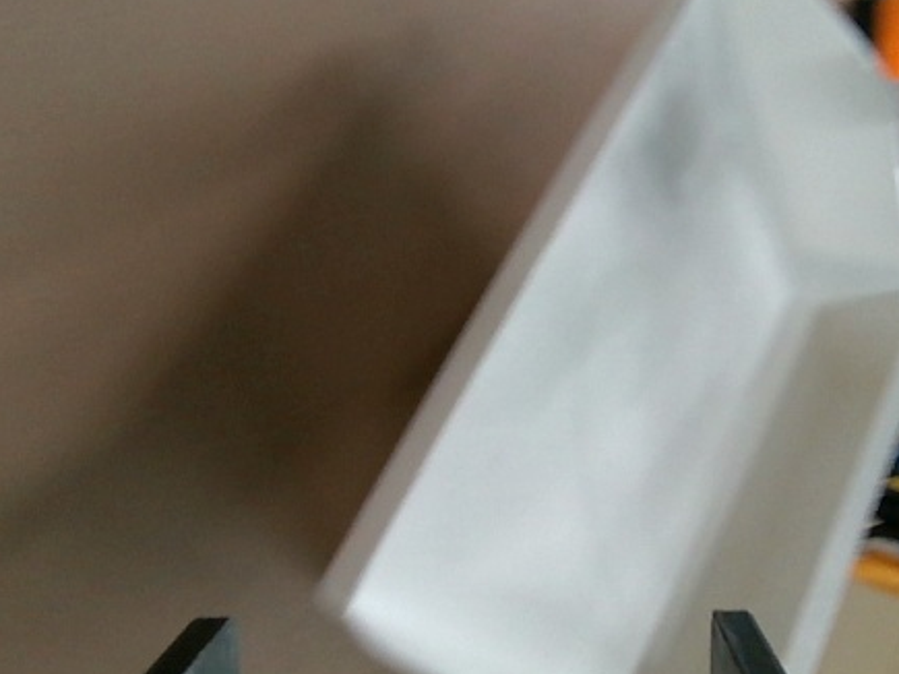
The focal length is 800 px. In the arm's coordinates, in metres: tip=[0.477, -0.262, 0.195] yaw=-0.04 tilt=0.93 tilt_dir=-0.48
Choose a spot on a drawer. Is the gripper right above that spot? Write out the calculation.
Drawer: pixel (691, 424)
Where the gripper would land: (56, 359)
Error right in the picture ≈ 0.214 m
Error up in the picture ≈ -0.078 m
Picture right, in the arm's axes = (cos(yaw), sin(yaw)) = (cos(-0.04), sin(-0.04)) = (0.999, -0.040)
Picture up, in the arm's axes = (-sin(yaw), cos(yaw)) = (0.040, 0.999)
Move = error right * picture right + error up * picture up = 0.214 * (0.999, -0.040) + (-0.078) * (0.040, 0.999) = (0.211, -0.086) m
Goal = tip + move = (0.477, -0.262) + (0.211, -0.086) = (0.688, -0.348) m
Distance to move = sqrt(0.211^2 + (-0.086)^2) = 0.228 m
Lined up (within 0.02 m)? 0.228 >= 0.02, so no
